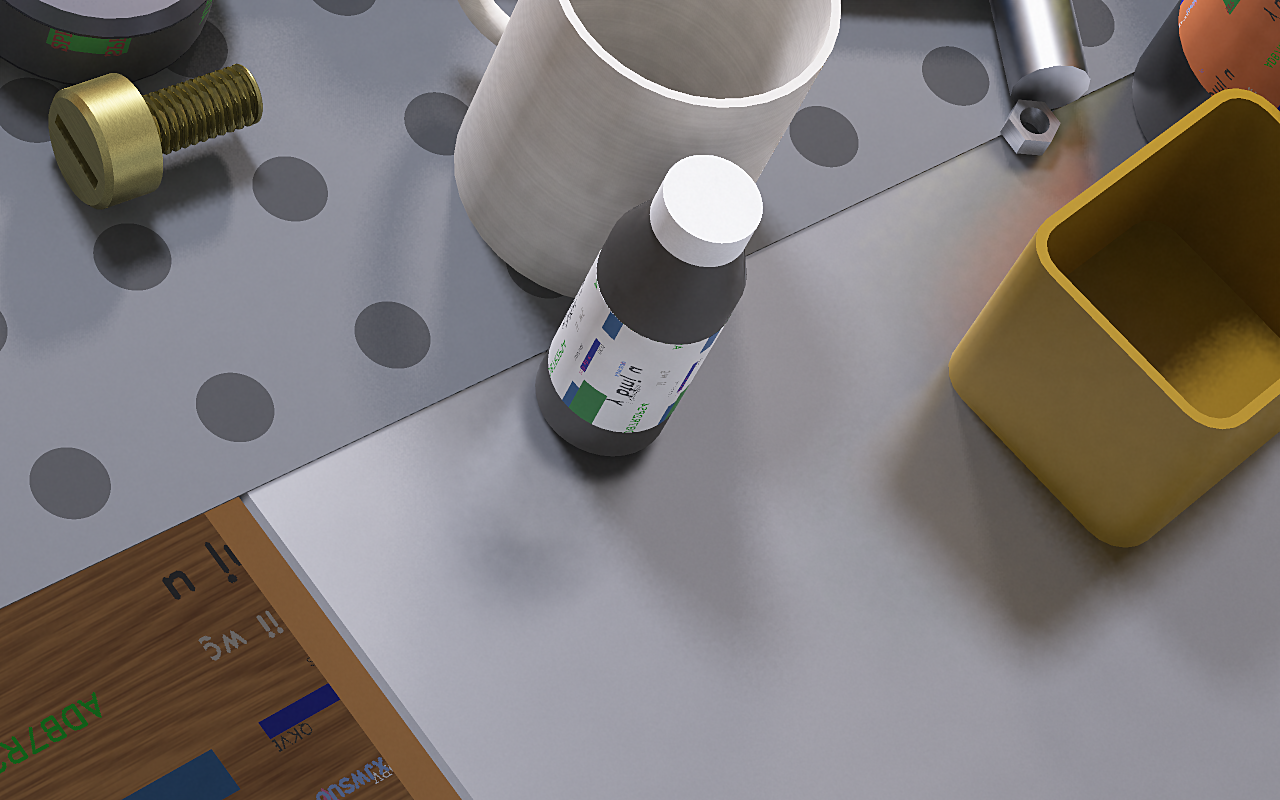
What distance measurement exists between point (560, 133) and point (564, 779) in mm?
192

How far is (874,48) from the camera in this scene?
1.388 m

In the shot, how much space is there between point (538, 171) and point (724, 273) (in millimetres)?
86

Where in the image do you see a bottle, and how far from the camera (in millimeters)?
(650, 309), 1209 millimeters

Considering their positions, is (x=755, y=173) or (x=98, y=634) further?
(x=98, y=634)

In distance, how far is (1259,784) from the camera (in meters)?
1.286

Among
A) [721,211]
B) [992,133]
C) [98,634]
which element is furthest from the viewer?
[98,634]

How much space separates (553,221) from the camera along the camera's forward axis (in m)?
1.274

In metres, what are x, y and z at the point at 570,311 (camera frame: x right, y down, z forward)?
(-0.021, -0.027, 1.251)

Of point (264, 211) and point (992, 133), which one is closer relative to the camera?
point (264, 211)

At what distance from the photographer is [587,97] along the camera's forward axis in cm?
122.6

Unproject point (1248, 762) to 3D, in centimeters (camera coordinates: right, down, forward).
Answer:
(18.8, 11.2, 128.9)

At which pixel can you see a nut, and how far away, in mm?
[1037, 119], 1388 mm

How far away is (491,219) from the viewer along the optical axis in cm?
129.4

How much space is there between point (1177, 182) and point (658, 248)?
0.781 feet

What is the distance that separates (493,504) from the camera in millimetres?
1256

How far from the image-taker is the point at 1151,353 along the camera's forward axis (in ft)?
4.445

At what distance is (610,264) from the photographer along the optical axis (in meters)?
1.214

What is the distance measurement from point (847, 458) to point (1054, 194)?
0.449ft
